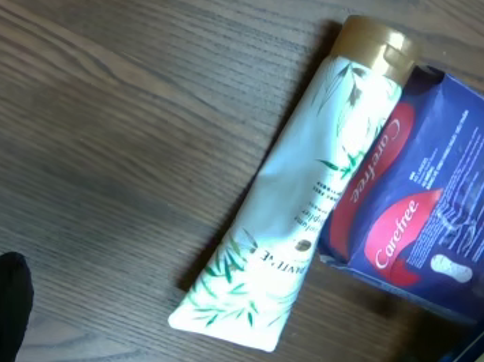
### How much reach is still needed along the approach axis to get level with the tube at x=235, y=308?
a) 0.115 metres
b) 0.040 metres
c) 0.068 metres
a

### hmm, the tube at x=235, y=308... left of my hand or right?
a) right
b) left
b

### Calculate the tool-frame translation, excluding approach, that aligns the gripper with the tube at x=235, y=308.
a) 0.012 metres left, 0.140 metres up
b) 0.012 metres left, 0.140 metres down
b

